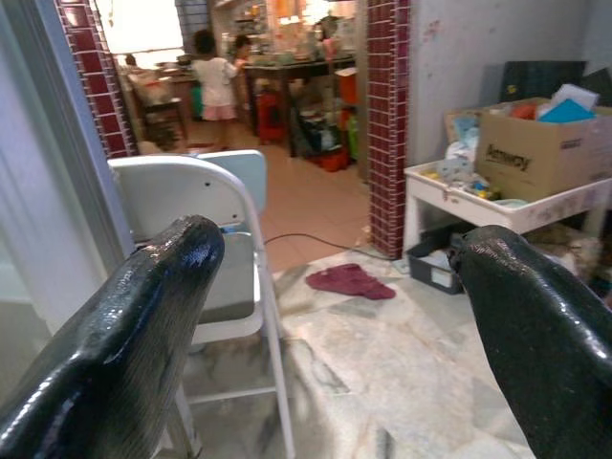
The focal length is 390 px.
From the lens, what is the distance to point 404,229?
60.70 inches

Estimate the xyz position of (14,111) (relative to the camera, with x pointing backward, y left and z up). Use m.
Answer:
(-0.390, 0.297, 0.119)

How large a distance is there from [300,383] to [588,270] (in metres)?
0.95

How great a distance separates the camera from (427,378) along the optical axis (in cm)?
107.2

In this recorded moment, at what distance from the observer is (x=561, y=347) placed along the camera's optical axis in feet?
0.20

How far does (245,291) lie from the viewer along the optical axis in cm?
84.6

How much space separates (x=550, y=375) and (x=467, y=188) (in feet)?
4.13

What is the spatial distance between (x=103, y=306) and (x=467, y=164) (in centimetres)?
141.3

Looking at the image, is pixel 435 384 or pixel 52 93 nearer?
pixel 52 93

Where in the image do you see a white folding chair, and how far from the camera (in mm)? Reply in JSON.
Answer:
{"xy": [235, 279], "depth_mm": 884}

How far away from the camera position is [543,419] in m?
0.07

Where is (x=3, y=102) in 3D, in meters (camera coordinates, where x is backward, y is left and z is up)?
(-0.381, 0.301, 0.125)

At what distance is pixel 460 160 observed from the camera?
1.34 meters

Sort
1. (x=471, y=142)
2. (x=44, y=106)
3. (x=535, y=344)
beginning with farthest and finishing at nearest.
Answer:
1. (x=471, y=142)
2. (x=44, y=106)
3. (x=535, y=344)

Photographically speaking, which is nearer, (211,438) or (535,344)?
(535,344)

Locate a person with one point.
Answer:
[217,77]

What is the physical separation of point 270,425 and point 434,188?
2.928 feet

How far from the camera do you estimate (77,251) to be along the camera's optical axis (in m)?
0.46

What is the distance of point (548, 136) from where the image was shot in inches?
41.73
